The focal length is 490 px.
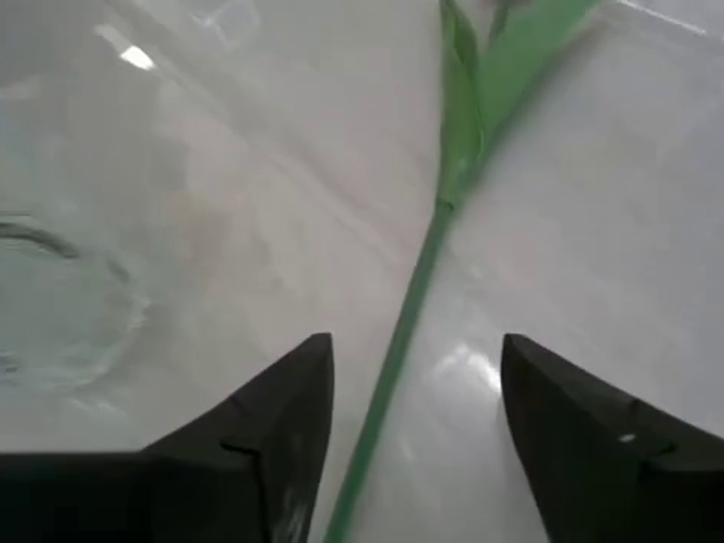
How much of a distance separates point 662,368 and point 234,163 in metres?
0.166

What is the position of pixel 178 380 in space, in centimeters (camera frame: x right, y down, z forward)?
(-5.8, 3.5, 15.6)

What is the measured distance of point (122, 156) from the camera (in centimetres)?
21.6

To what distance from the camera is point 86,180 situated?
0.696 feet

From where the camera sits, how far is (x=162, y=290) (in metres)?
0.175

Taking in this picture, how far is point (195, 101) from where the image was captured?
0.226 metres

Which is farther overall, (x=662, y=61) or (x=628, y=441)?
(x=662, y=61)

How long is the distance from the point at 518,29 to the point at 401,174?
0.253 ft

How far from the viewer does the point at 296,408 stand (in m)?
0.071

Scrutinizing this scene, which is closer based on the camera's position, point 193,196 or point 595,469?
point 595,469

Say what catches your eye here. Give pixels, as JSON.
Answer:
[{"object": "clear vase", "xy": [5, 287]}]

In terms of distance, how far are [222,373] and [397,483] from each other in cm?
6.4

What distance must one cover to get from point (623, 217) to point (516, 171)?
0.125 feet

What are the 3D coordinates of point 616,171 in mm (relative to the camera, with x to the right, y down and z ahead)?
(85, -33, 159)

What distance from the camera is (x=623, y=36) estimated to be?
0.188 meters

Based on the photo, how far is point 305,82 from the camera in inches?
8.51

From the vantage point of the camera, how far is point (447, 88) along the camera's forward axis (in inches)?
7.47

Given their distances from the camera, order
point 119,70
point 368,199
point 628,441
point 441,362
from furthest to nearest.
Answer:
point 119,70 > point 368,199 > point 441,362 > point 628,441
